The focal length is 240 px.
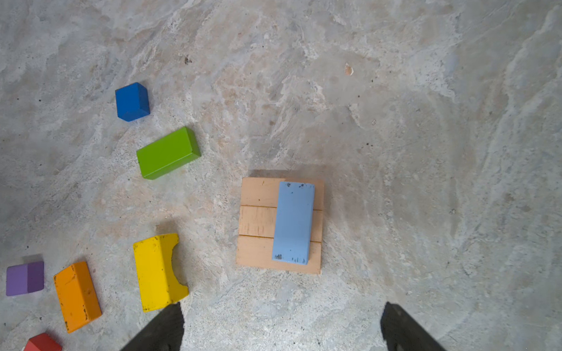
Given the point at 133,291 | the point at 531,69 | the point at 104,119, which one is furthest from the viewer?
the point at 104,119

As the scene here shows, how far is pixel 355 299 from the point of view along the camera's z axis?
198mm

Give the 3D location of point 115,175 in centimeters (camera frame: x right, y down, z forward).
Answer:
(-18.6, 0.0, 26.6)

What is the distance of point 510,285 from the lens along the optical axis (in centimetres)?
17.8

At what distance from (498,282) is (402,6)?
23.9 cm

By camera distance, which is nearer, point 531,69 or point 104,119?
point 531,69

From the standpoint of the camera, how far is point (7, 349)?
26.1 cm

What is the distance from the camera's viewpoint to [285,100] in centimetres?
23.8

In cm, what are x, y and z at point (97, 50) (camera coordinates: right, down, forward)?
(-22.6, -14.5, 29.7)

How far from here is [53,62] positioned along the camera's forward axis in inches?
12.20

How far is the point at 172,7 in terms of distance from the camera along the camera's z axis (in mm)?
284

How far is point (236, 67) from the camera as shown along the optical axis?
0.836 ft

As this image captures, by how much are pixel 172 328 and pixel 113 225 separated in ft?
0.727

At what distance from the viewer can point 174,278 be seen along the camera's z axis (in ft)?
0.711

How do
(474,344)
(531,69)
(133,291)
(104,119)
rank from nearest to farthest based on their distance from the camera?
1. (474,344)
2. (531,69)
3. (133,291)
4. (104,119)

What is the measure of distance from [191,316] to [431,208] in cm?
23.7

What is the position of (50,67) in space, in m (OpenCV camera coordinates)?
(-0.296, -0.131, 0.309)

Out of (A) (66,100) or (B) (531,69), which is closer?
(B) (531,69)

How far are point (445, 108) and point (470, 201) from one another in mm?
76

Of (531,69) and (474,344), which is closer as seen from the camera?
(474,344)

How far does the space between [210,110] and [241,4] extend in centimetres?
11.6

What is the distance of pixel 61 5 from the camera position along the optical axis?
32.2 cm

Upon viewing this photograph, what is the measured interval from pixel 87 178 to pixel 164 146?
0.370 feet
